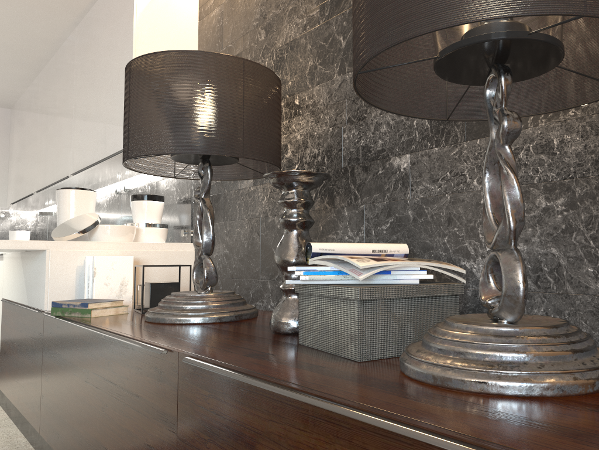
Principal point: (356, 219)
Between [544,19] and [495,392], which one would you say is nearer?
[495,392]

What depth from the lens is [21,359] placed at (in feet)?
8.62

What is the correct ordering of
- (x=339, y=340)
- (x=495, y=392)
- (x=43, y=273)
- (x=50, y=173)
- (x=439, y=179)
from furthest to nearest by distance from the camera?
(x=50, y=173)
(x=43, y=273)
(x=439, y=179)
(x=339, y=340)
(x=495, y=392)

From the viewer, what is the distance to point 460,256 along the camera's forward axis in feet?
4.90

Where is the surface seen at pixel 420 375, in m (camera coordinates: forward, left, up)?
(0.91, -0.11, -0.27)

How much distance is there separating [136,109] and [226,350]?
100cm

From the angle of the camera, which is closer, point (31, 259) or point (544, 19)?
point (544, 19)

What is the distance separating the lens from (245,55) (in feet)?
8.14

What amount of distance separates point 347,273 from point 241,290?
1.30 m

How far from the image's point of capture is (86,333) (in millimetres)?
1806

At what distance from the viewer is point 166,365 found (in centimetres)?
128

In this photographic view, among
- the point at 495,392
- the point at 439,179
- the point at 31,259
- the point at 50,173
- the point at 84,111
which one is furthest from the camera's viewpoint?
the point at 50,173

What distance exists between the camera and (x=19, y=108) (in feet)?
16.5

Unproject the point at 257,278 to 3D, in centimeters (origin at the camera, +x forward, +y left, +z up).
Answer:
(231, 44, -26)

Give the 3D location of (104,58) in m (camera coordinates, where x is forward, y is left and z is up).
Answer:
(3.00, 1.47, 0.94)

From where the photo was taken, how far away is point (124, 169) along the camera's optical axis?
3171 millimetres

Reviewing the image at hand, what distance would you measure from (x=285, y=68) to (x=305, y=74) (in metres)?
0.16

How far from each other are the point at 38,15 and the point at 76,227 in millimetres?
1746

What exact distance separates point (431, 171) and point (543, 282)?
0.48 metres

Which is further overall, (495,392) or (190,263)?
(190,263)

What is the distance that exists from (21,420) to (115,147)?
1.54 meters

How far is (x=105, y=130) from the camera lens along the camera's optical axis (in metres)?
2.93

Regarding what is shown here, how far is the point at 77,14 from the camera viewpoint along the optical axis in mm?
3340
